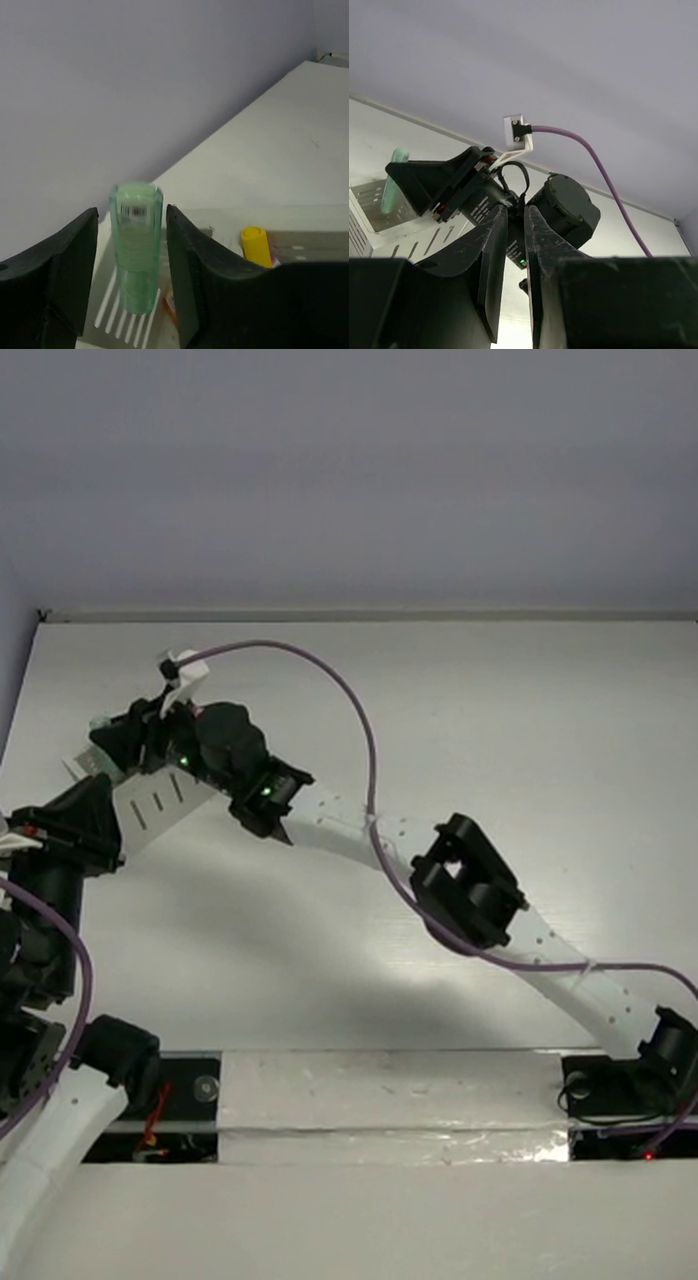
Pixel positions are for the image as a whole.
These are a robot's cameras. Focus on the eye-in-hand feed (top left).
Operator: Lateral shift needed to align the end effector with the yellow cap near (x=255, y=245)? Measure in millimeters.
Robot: It's 63mm to the right.
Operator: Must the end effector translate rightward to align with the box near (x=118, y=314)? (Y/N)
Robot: N
